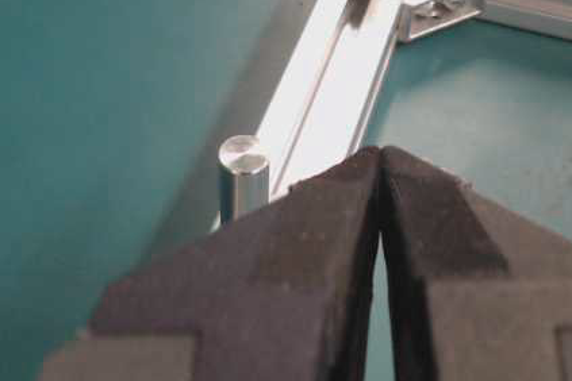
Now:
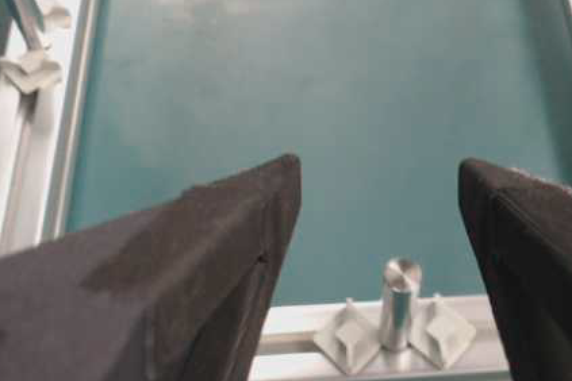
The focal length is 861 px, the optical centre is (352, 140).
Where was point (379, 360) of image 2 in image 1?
out of view
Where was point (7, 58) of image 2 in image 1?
hidden
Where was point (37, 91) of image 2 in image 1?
hidden
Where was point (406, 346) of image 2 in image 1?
out of view
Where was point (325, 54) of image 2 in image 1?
out of view
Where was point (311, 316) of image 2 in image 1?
out of view
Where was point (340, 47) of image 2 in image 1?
out of view
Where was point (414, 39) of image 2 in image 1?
out of view
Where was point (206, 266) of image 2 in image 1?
on the gripper
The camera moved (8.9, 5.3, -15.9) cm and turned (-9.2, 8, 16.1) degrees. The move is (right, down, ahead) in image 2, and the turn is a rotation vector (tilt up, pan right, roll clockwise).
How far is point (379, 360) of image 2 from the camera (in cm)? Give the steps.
Match in image 1: out of view, so can't triangulate
Depth by eye ≈ 31.3 cm
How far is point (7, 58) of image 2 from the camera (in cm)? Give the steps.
Match in image 1: hidden, so can't triangulate
Depth by eye ≈ 38.1 cm
